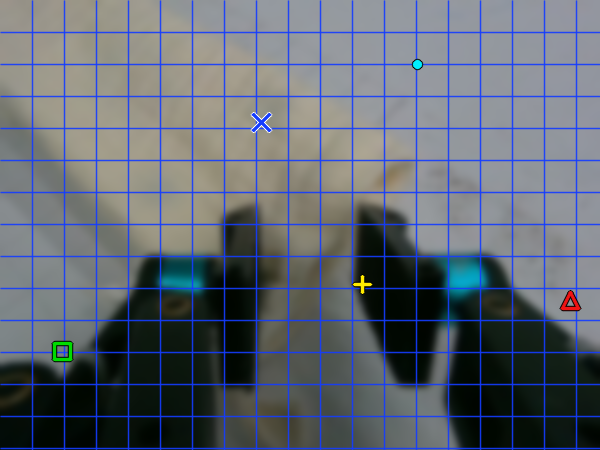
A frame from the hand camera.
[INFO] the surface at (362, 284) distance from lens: 98 mm.
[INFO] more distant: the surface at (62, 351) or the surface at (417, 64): The surface at (417, 64).
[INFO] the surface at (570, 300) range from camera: 120 mm.
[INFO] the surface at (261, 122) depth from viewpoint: 130 mm.
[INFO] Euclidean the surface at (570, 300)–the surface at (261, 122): 104 mm.
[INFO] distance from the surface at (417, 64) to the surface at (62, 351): 168 mm.
